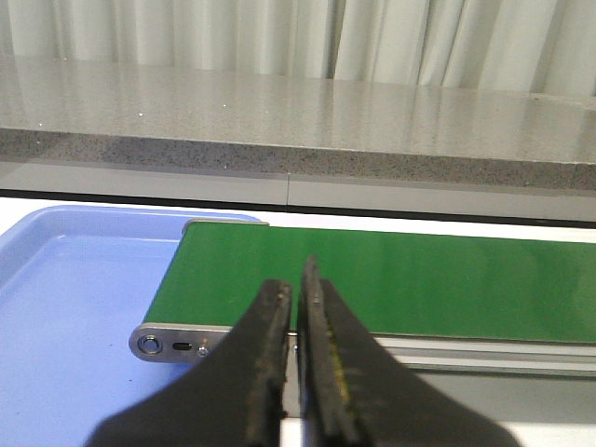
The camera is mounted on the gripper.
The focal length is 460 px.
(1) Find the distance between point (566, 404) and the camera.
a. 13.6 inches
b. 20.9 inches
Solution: a
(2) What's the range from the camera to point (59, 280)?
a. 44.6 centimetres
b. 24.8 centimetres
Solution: a
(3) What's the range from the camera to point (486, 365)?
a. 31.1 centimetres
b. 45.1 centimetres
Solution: a
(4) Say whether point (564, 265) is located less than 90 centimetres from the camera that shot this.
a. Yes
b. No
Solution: a
